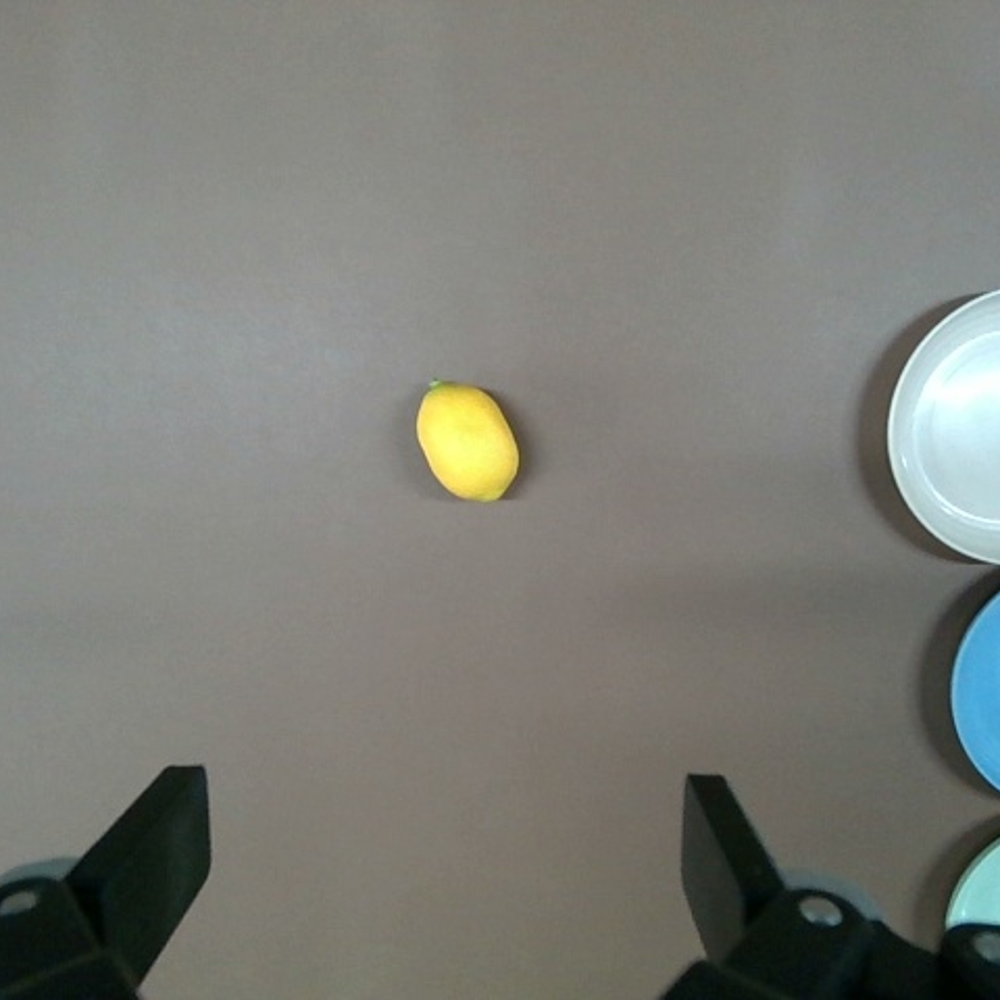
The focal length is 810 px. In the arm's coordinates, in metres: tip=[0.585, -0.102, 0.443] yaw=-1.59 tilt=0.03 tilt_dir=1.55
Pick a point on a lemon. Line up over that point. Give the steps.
Lemon: at (465, 438)
Spot straight below the gripper: (505, 539)
Error right in the image ~ -0.022 m
Error up in the image ~ 0.077 m
Image right, in the arm's axes = (cos(yaw), sin(yaw)) = (cos(-1.59), sin(-1.59)) = (-0.019, -1.000)
Image up, in the arm's axes = (-sin(yaw), cos(yaw)) = (1.000, -0.019)
Move = error right * image right + error up * image up = -0.022 * (-0.019, -1.000) + 0.077 * (1.000, -0.019) = (0.077, 0.021) m
Target = tip + move = (0.585, -0.102) + (0.077, 0.021) = (0.662, -0.081) m
Distance to move = sqrt(0.077**2 + 0.021**2) = 0.080 m
Lined up to begin with (within 0.02 m)? 0.080 >= 0.02, so no
